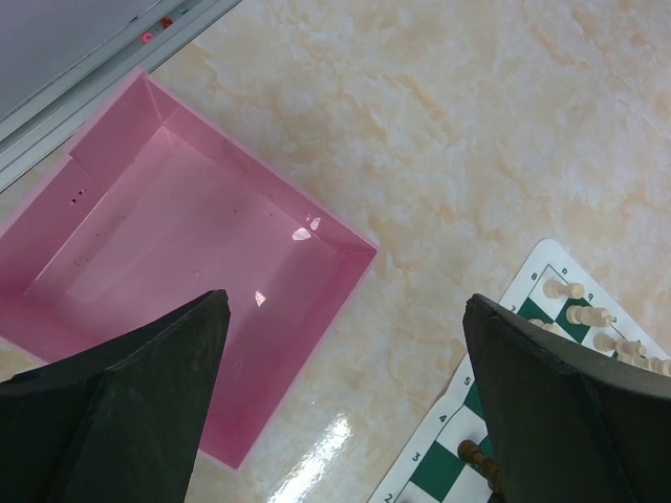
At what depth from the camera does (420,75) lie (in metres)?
0.342

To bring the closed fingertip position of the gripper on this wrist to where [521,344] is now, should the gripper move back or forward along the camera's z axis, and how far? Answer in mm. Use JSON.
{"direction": "back", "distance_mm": 50}

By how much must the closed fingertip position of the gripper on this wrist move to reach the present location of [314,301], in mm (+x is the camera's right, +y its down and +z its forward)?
(-21, 17, 155)

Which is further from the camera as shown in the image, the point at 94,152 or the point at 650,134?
the point at 650,134

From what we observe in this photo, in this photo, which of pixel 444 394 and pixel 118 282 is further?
pixel 444 394

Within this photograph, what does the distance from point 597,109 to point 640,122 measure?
56 mm

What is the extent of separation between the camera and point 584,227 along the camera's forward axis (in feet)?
1.257

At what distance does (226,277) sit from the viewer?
0.288 metres

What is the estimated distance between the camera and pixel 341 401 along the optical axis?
0.310 meters

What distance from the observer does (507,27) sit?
1.212 feet

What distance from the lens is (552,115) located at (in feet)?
1.243

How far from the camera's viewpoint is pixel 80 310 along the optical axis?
0.853ft

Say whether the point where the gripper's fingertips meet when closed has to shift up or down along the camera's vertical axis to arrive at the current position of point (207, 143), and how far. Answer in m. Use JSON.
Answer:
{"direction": "up", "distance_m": 0.088}

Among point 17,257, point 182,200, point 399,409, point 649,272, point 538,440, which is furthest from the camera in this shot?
point 649,272

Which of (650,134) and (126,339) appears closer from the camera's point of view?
(126,339)

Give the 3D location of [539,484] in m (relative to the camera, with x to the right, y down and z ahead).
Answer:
(0.044, 0.052, 0.090)

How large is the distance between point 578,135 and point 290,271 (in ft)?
0.995

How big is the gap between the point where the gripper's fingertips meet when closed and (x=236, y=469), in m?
0.130

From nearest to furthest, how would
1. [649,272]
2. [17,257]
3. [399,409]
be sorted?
[17,257]
[399,409]
[649,272]

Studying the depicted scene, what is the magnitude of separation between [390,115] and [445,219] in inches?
3.79

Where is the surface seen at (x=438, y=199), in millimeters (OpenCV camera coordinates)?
(81, -44, 341)

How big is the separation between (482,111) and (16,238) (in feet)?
1.134

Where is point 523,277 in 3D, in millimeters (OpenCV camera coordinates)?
(162, 22, 361)

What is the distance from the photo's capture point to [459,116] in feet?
1.149

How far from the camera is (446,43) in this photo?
350mm

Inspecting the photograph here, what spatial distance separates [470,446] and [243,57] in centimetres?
35.1

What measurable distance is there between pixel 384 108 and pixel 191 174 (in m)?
0.160
